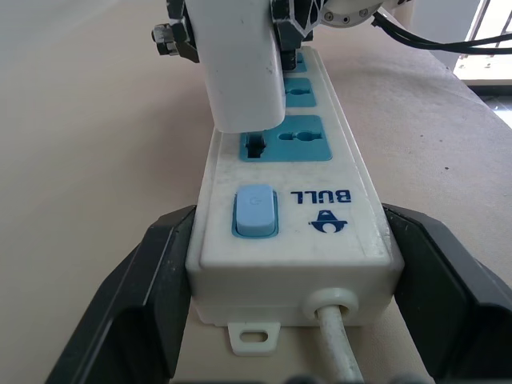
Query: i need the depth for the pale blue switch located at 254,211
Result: Its depth is about 3 inches.
